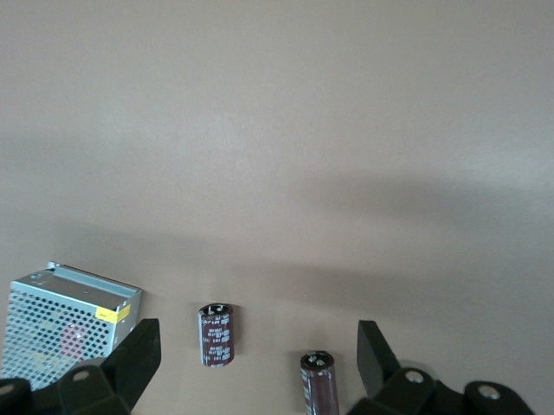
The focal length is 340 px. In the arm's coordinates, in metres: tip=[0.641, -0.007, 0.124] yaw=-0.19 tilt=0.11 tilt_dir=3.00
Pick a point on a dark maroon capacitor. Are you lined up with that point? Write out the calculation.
Dark maroon capacitor: at (316, 363)
Where the gripper would land: (285, 268)
Gap right in the picture ≈ 0.026 m
Gap up in the picture ≈ -0.079 m
Picture right, in the arm's axes = (cos(yaw), sin(yaw)) = (cos(-0.19), sin(-0.19)) = (0.982, -0.189)
Picture up, in the arm's axes = (-sin(yaw), cos(yaw)) = (0.189, 0.982)
Move = gap right × picture right + gap up × picture up = 0.026 × (0.982, -0.189) + (-0.079) × (0.189, 0.982) = (0.011, -0.082) m
New position = tip + move = (0.641, -0.007) + (0.011, -0.082) = (0.652, -0.089) m
Distance to move = √(0.011² + (-0.082)²) = 0.083 m
Lined up (within 0.02 m)? 0.083 ≥ 0.02, so no
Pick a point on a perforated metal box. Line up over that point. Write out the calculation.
Perforated metal box: at (70, 315)
Where the gripper would land: (285, 268)
Gap right in the picture ≈ -0.182 m
Gap up in the picture ≈ -0.036 m
Picture right, in the arm's axes = (cos(yaw), sin(yaw)) = (cos(-0.19), sin(-0.19)) = (0.982, -0.189)
Picture up, in the arm's axes = (-sin(yaw), cos(yaw)) = (0.189, 0.982)
Move = gap right × picture right + gap up × picture up = -0.182 × (0.982, -0.189) + (-0.036) × (0.189, 0.982) = (-0.186, -0.001) m
New position = tip + move = (0.641, -0.007) + (-0.186, -0.001) = (0.455, -0.008) m
Distance to move = √((-0.186)² + (-0.001)²) = 0.186 m
Lined up already (within 0.02 m)? 0.186 ≥ 0.02, so no
